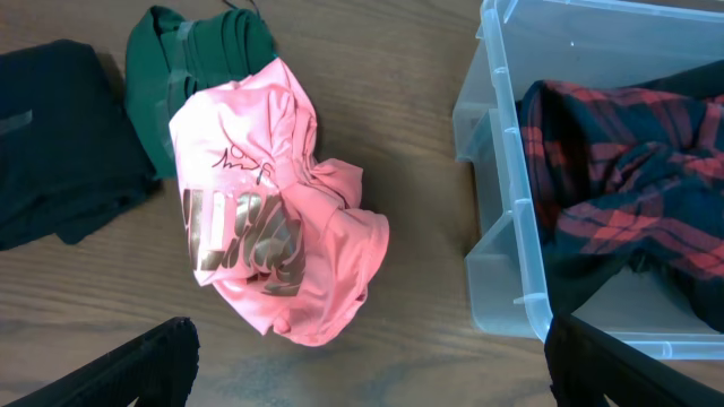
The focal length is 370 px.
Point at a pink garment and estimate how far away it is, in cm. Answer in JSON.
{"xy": [287, 244], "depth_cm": 26.3}
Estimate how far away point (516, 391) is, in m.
0.31
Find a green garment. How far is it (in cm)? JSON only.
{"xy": [187, 55], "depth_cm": 34.4}
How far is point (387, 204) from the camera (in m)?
0.36
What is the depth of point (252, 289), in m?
0.27
